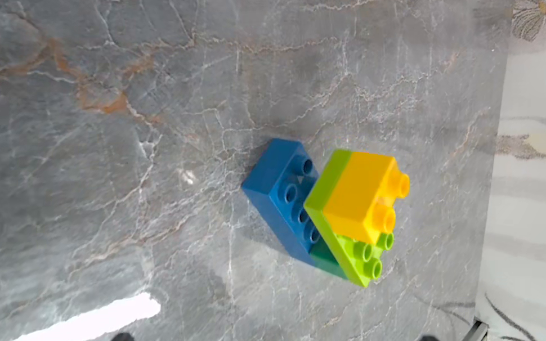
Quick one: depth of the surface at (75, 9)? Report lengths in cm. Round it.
12 centimeters, roughly.

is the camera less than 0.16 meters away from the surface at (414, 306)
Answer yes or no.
No

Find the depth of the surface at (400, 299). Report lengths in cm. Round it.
37 centimeters, roughly.

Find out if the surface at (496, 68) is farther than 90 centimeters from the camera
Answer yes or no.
No

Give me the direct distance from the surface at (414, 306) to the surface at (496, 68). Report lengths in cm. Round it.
Straight line: 35 centimeters.

